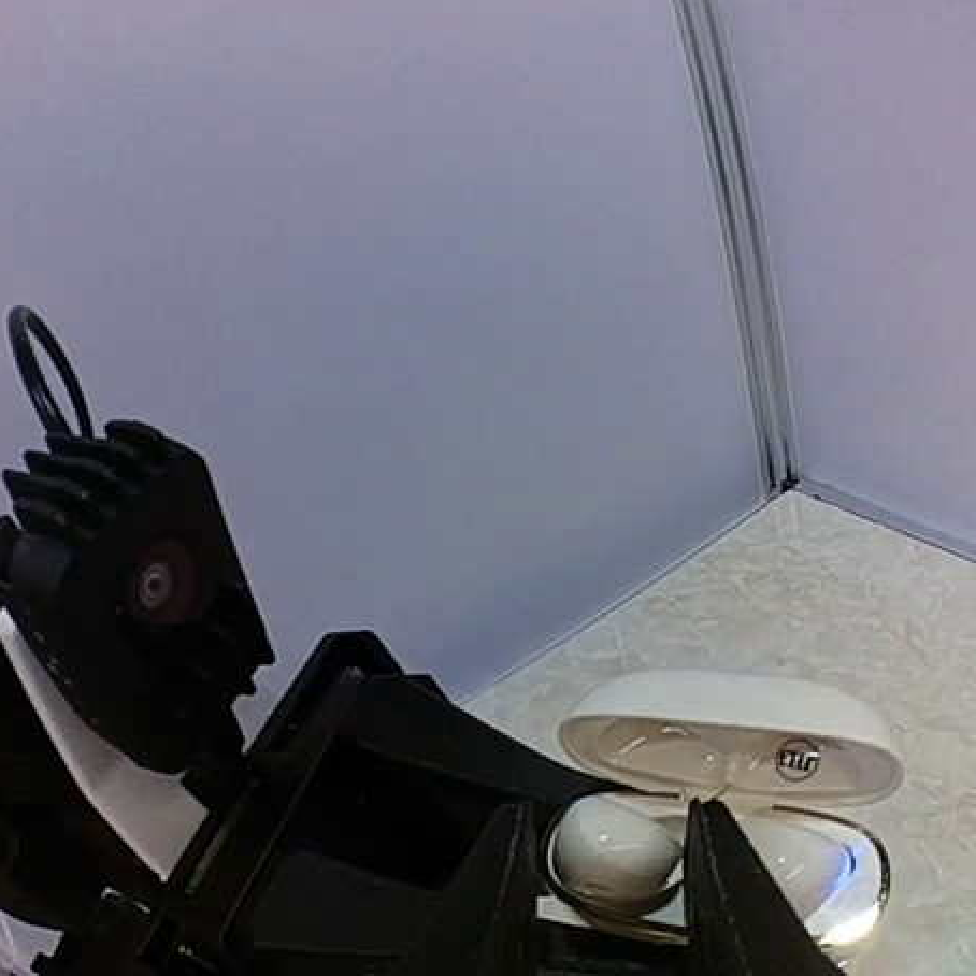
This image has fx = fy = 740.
Operator: Which half of the photo, right or left, would you crop off to keep the part of the white oval plastic charging case at (x=781, y=749)?
A: left B: right
Robot: A: left
Operator: To blur out the part of the white oval plastic charging case at (x=781, y=749) for privacy, which half of the image can stay sharp, right or left?
A: left B: right
Robot: A: left
